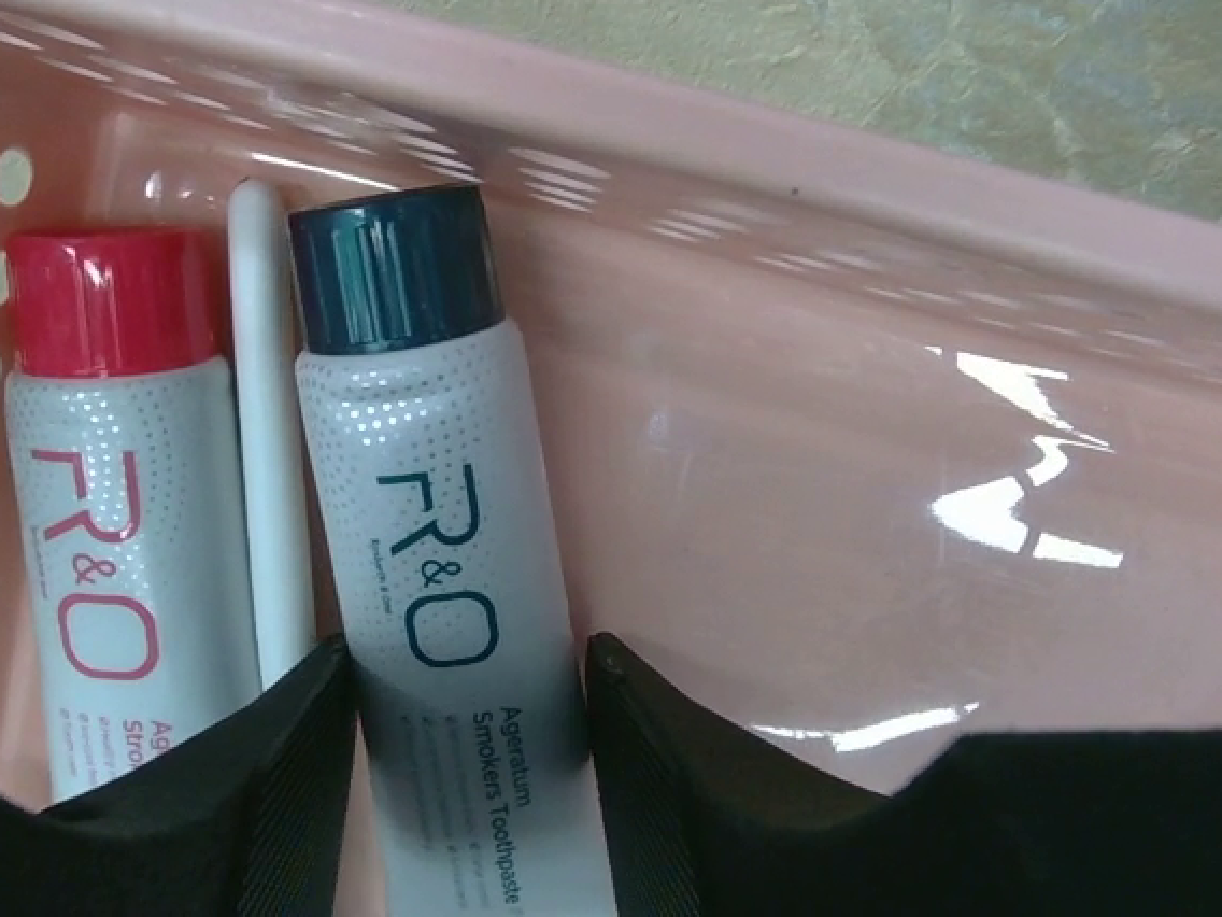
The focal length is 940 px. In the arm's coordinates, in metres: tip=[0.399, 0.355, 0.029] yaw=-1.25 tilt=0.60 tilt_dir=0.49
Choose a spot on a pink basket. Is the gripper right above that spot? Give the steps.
Pink basket: pixel (962, 405)
Spot straight below the gripper: (472, 642)
Error right in the image ≈ 0.075 m
Error up in the image ≈ 0.037 m
Image right, in the arm's axes = (cos(yaw), sin(yaw)) = (cos(-1.25), sin(-1.25)) = (0.315, -0.949)
Image up, in the arm's axes = (-sin(yaw), cos(yaw)) = (0.949, 0.315)
Move = error right · image right + error up · image up = 0.075 · (0.315, -0.949) + 0.037 · (0.949, 0.315) = (0.059, -0.060) m
New position = tip + move = (0.399, 0.355) + (0.059, -0.060) = (0.458, 0.295) m
Length of the move = √(0.059² + (-0.060)²) = 0.084 m
Lined up (within 0.02 m)? 0.084 ≥ 0.02, so no
